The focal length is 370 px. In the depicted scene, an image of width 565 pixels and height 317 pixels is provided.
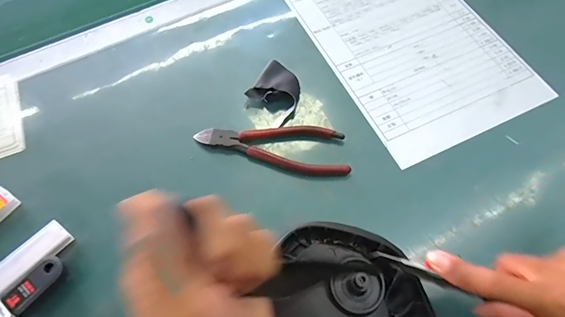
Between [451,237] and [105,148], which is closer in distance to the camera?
[451,237]

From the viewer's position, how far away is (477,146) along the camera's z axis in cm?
38.1

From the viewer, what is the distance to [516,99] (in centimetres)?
42.2

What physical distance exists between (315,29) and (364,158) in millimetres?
187

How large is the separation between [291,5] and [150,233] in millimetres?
389

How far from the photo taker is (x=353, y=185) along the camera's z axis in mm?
375

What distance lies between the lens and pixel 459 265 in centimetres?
24.4

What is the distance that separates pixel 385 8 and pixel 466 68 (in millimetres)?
130

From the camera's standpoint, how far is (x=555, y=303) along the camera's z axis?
214mm

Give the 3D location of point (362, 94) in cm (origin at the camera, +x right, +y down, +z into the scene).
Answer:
(9.1, -7.3, 41.9)

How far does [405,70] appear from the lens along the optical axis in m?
0.43

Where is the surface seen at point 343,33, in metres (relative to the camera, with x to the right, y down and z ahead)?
(0.076, -0.156, 0.460)

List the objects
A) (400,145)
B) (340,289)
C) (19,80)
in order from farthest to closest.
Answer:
(19,80) > (400,145) > (340,289)

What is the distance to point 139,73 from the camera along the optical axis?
440 millimetres

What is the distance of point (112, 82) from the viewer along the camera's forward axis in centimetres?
43.2

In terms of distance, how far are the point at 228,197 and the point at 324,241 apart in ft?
0.43

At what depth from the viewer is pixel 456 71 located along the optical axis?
0.43 m

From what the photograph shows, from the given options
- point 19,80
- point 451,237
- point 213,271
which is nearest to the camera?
point 213,271

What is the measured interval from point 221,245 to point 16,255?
0.25 m

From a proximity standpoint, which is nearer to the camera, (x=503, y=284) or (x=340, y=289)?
(x=503, y=284)

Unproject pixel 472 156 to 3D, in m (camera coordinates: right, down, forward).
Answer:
(0.195, -0.002, 0.377)

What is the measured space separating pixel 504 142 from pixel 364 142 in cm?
14.8

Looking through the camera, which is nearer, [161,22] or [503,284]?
[503,284]
